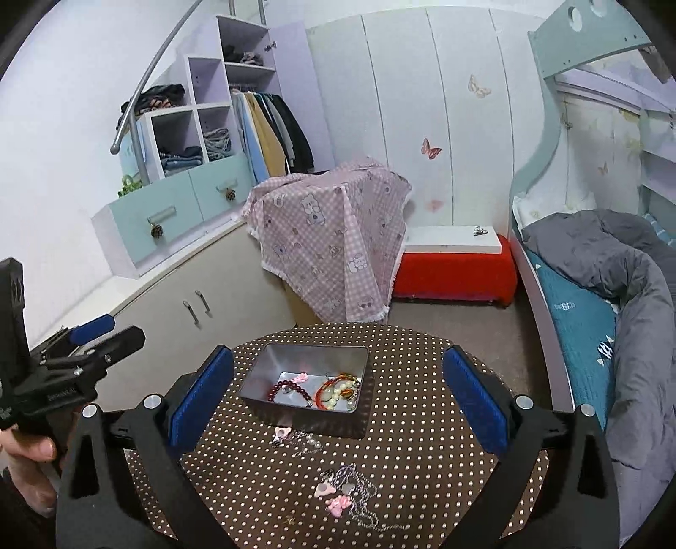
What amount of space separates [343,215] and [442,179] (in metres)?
0.83

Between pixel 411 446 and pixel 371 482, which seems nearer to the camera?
pixel 371 482

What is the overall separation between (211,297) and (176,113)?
791 millimetres

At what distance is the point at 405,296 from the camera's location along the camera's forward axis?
1.51 meters

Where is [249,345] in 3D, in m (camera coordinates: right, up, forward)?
(-0.157, -0.125, 0.439)

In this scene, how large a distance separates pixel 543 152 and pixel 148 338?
2040 millimetres

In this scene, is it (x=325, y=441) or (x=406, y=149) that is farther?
(x=406, y=149)

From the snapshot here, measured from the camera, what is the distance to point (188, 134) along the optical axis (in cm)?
90.2

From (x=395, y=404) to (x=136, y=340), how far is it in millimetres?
284

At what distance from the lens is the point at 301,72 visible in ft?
4.06

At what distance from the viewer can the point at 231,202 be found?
109.5cm

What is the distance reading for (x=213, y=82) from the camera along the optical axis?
37.44 inches

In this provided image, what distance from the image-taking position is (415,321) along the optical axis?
140.9 cm

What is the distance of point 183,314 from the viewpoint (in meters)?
0.80

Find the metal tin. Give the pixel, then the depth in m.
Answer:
[311, 416], 0.246 m

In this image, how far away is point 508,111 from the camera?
100.8cm

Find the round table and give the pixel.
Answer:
(262, 498)

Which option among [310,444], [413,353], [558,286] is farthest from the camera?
[558,286]

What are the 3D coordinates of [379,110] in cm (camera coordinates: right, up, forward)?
(25.3, 97.5, 130.5)
